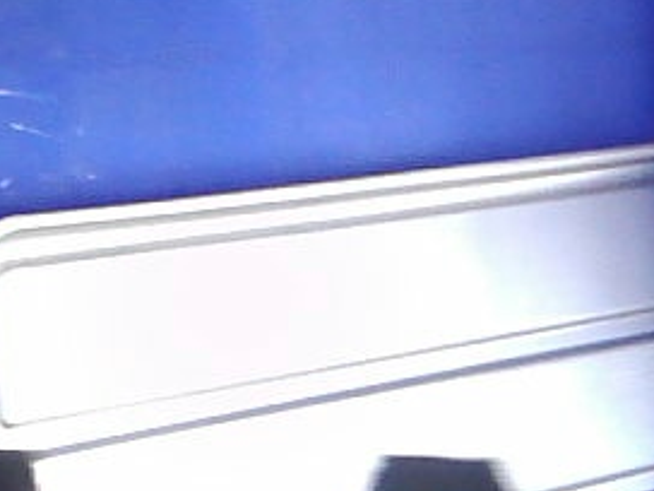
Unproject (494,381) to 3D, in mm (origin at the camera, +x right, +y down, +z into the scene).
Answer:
(46, 38, 337)

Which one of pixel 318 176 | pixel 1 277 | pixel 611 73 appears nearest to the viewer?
pixel 1 277

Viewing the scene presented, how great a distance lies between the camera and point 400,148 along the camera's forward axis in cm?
33.0

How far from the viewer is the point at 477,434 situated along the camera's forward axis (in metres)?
0.332

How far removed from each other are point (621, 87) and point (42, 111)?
0.597 feet

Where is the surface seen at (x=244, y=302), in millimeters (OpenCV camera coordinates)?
(-21, 14, 299)

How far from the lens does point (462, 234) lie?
0.335 m

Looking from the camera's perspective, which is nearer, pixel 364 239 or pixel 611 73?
pixel 364 239

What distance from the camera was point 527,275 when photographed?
345mm

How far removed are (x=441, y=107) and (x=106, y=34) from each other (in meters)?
0.099

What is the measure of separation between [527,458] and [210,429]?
0.320 ft

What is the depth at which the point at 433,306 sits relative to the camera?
32.9cm

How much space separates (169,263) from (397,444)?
0.081 meters

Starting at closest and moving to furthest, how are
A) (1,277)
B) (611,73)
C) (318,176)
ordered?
(1,277)
(318,176)
(611,73)

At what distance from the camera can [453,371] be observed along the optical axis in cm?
33.1

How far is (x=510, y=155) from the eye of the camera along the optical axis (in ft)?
1.142

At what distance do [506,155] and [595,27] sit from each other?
54 millimetres

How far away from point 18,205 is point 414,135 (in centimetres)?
11.5

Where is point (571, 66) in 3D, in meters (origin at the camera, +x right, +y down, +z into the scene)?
(0.071, -0.053, 0.365)

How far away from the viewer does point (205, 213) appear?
29.2 centimetres

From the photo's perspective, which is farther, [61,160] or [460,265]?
[460,265]

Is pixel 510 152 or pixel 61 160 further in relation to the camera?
pixel 510 152

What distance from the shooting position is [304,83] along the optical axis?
12.50 inches
